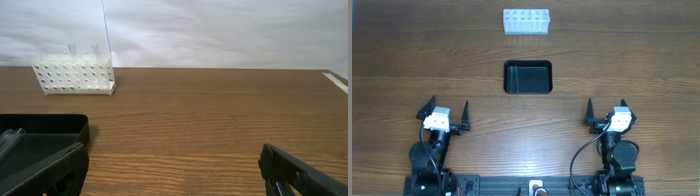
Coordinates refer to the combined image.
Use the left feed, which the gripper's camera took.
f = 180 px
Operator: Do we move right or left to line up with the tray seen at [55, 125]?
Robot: Left!
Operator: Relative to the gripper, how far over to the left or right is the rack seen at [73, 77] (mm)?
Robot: It's 272 millimetres to the left.
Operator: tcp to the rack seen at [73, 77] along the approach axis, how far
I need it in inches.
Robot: About 12.4 inches along the axis.
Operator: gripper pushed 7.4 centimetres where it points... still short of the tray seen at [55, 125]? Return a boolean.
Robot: True
